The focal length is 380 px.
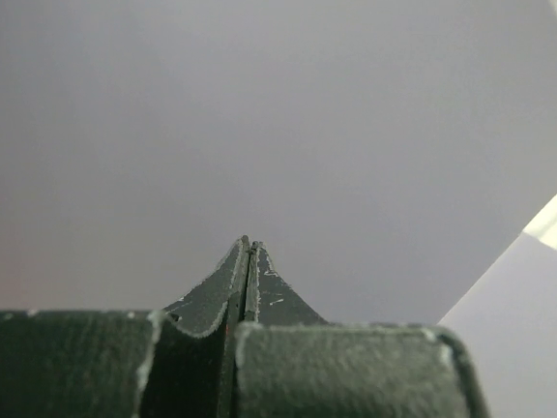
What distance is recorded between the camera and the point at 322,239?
794 mm

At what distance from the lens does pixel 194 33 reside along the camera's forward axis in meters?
0.589

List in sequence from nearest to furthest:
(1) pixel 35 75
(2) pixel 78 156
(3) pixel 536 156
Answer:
(1) pixel 35 75, (2) pixel 78 156, (3) pixel 536 156

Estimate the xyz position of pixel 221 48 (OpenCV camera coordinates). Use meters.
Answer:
(-0.091, -0.259, 0.604)

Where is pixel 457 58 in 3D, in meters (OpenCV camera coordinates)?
(0.324, -0.272, 0.684)

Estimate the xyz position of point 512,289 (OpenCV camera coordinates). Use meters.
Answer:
(0.566, 0.196, 0.929)

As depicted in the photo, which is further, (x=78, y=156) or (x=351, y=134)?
(x=351, y=134)

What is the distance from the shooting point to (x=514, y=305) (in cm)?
91.3

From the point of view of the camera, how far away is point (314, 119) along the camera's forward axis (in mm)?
684

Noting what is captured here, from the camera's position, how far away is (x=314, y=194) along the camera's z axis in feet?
2.447

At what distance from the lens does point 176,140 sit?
654 mm

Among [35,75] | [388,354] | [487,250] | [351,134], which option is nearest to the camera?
[388,354]

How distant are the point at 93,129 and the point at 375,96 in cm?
49.3

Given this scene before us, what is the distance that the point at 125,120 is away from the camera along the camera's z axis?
62.0 centimetres

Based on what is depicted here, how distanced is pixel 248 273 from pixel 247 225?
644mm

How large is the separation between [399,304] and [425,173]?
0.329 m

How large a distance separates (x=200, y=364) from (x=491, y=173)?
90.6cm

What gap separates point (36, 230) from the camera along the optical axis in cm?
65.3

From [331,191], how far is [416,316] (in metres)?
0.432

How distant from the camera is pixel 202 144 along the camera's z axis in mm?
667

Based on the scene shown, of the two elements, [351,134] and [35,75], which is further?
[351,134]

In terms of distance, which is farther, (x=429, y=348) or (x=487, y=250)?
(x=487, y=250)

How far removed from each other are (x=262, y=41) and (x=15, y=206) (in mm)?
501
